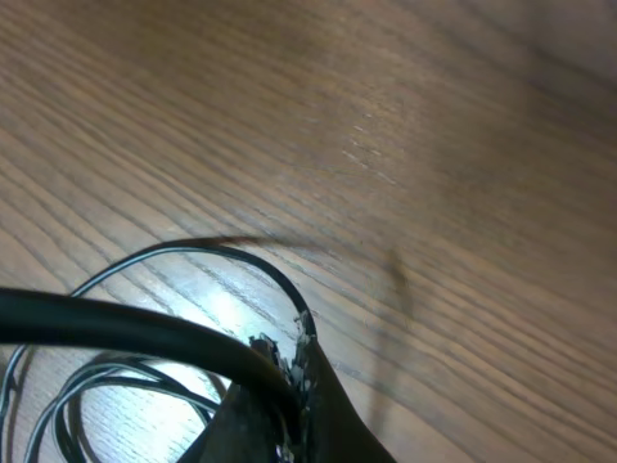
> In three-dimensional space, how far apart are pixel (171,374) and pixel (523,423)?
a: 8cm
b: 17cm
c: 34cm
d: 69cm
b
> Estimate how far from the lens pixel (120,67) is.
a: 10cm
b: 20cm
b
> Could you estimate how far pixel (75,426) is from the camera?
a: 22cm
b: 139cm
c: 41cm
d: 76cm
a
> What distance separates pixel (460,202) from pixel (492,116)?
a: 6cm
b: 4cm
b
